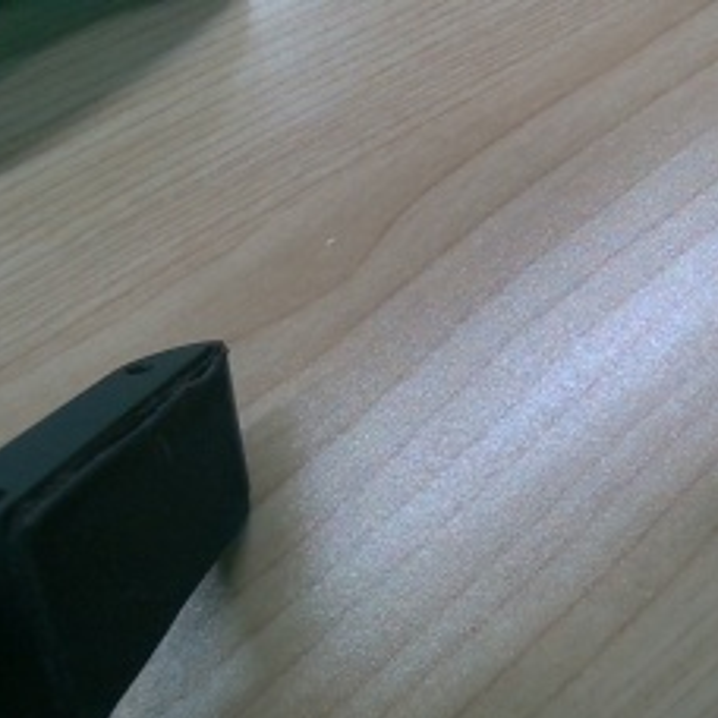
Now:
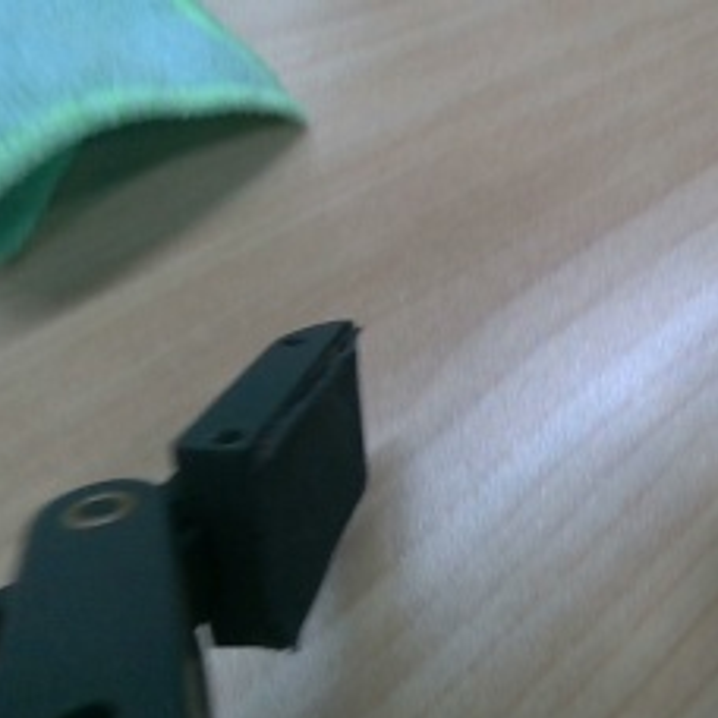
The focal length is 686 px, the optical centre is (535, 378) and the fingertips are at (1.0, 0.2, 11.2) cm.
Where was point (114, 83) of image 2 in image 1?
out of view
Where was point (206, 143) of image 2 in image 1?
[133, 7]
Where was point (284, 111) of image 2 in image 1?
out of view
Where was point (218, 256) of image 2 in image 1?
[143, 125]
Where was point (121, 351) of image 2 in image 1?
[33, 226]
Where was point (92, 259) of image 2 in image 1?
[6, 132]
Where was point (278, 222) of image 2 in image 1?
[209, 89]
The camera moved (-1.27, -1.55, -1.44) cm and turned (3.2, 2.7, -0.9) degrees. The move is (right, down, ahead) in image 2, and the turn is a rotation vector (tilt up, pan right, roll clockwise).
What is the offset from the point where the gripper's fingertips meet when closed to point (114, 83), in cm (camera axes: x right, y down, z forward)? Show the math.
Match in image 1: out of view, so can't triangulate
Estimated depth ≈ 12.1 cm
Right of the camera = (x − centre x) × depth ÷ focal length = (114 − 535) × 12.1 ÷ 686 = -7.4 cm
Down from the camera = (y − centre y) × depth ÷ focal length = (83 − 378) × 12.1 ÷ 686 = -5.2 cm
From the fingertips = (right, down, depth) − fingertips = (-7.4, -5.2, 12.1) − (1.0, 0.2, 11.2) = (-8.4, -5.4, 0.9) cm
Would the fingertips close on that exact spot? no
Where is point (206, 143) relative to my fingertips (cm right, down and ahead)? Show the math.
Match in image 1: (133, 7)
Lens distortion: small
With the camera's turn undone = (133, 7) rotated by (-3.2, -2.7, 0.9) degrees = (106, 39)
Disparity in y = 39 − 143 = -104 px
Pixels from centre = 39 − 378 = -339 px
Depth = (focal length × move down − pixels from centre × move ahead) ÷ disparity = (686 × (-1.55) − (-339) × (-1.44)) ÷ (-104) = (-1063.3 − 488.16) ÷ (-104) = -1551.46 ÷ (-104) = 14.9 cm
Right of the camera = (x − centre x) × depth ÷ focal length = (206 − 535) × 14.9 ÷ 686 = -7.1 cm
Down from the camera = (y − centre y) × depth ÷ focal length = (143 − 378) × 14.9 ÷ 686 = -5.1 cm
From the fingertips = (right, down, depth) − fingertips = (-7.1, -5.1, 14.9) − (1.0, 0.2, 11.2) = (-8.1, -5.3, 3.7) cm
Would the fingertips close on that exact spot? no
